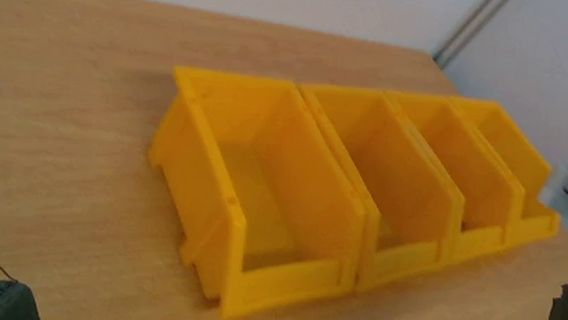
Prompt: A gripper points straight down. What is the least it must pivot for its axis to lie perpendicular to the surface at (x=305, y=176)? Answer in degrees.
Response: approximately 90°

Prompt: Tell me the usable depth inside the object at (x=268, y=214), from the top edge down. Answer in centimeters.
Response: approximately 7.7 centimeters

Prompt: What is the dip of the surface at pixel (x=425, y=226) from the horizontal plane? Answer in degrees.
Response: approximately 90°

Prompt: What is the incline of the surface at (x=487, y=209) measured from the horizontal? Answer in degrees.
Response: approximately 89°

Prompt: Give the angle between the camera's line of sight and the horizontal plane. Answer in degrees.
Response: approximately 37°

